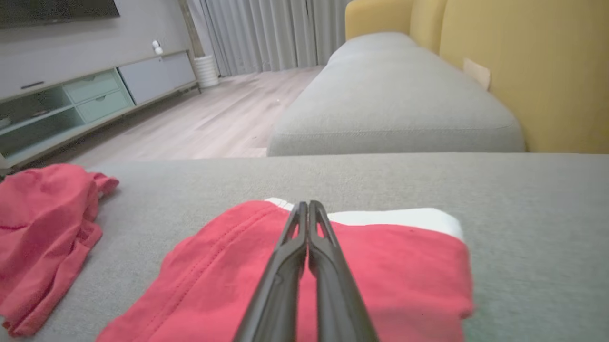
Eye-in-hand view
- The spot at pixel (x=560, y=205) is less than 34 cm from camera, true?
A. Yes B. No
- A
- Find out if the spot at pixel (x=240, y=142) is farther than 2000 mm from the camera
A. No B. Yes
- A
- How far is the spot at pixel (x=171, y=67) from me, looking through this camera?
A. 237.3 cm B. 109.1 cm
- A
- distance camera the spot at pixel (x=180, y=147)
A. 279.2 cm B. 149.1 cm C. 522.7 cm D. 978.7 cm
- B
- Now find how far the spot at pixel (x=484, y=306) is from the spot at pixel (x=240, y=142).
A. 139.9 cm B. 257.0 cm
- A
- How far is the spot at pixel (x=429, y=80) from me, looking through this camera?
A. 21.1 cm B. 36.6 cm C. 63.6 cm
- C
